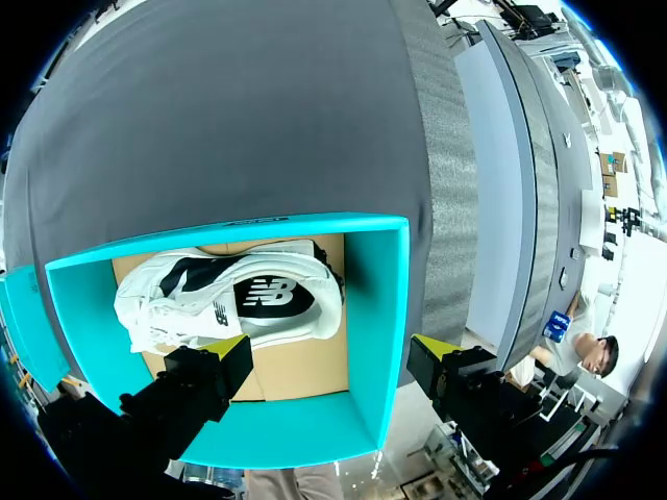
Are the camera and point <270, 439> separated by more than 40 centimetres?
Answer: No.
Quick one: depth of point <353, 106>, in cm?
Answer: Approximately 24.9 centimetres.
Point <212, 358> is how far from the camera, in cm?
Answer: Approximately 6.9 centimetres.
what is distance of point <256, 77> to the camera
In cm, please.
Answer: Approximately 21.0 centimetres.
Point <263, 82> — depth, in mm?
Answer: Approximately 215 millimetres.
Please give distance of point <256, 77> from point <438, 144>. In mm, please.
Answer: Approximately 287 millimetres.
